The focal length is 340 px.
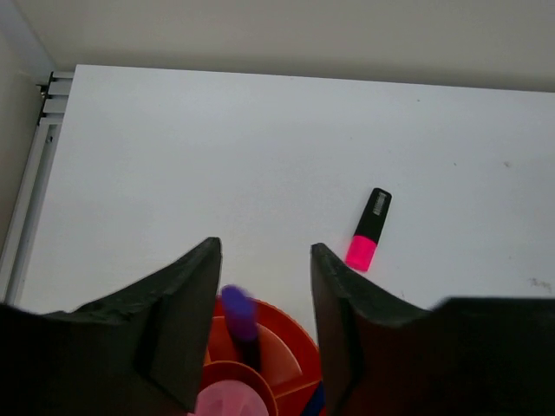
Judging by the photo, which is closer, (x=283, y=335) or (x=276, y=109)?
(x=283, y=335)

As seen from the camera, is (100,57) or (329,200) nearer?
(329,200)

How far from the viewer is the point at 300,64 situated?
1.561 feet

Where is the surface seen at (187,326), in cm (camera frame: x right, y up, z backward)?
(-2.7, -3.4, -10.1)

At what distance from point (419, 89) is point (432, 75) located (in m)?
0.03

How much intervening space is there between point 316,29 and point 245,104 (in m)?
0.13

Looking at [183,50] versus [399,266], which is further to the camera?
[183,50]

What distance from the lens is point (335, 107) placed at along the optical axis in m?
0.47

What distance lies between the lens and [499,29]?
448 millimetres

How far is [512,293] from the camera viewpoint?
1.244 ft

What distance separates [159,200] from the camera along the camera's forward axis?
1.199 ft

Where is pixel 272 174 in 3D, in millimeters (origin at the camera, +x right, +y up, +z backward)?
(-6, 43, -402)

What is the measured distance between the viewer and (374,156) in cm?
43.7

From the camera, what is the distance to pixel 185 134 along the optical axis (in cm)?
40.9

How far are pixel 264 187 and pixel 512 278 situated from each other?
304mm

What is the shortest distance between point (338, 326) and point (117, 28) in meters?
0.46

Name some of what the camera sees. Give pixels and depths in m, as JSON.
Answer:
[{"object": "black cap", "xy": [369, 229], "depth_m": 0.372}, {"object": "cup", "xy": [299, 348], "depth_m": 0.237}, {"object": "purple-black highlighter", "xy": [238, 313], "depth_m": 0.210}]

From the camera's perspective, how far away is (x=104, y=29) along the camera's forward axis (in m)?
0.41
